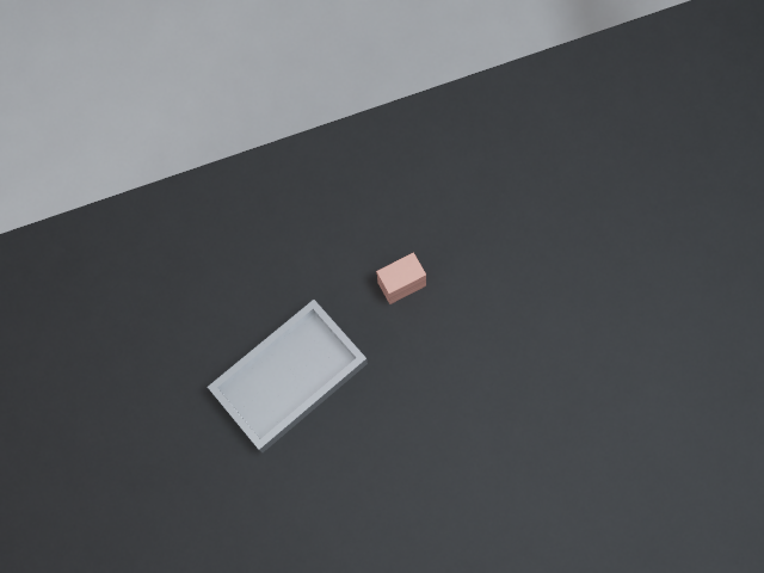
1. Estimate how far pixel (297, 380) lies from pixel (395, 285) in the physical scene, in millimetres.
114
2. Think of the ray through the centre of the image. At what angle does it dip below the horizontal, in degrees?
72
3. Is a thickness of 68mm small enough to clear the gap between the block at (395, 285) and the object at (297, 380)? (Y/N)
N
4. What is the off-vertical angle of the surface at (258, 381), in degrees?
90
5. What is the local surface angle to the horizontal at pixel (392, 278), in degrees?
0
